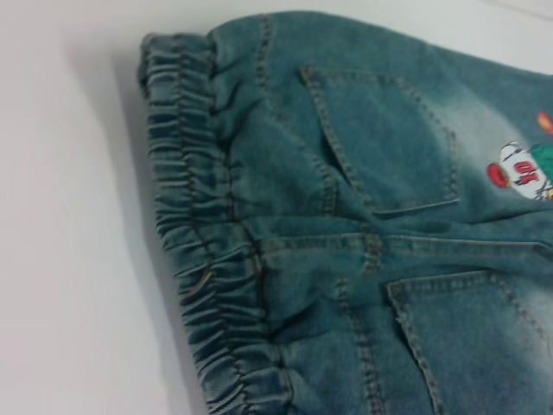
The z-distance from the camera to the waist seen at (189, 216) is 266 millimeters.
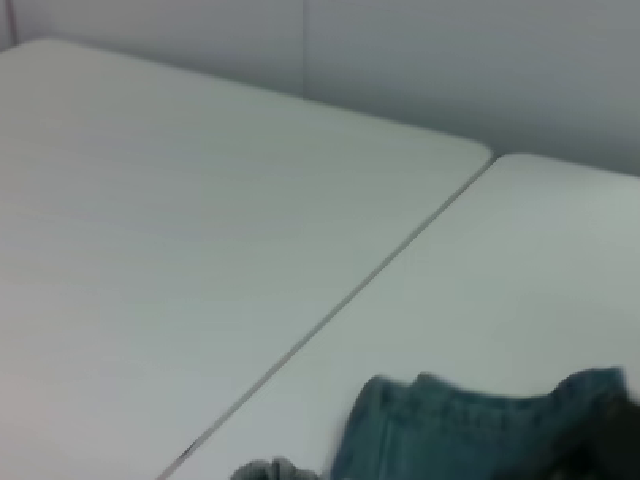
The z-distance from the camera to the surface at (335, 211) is 793 millimeters.
